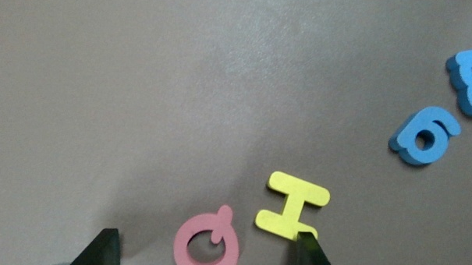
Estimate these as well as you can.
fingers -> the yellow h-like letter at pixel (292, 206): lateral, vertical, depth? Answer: Right: 4.3 cm, up: 2.7 cm and back: 1.2 cm.
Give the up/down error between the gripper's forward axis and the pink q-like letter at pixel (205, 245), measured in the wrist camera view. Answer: Up: 0.5 cm.
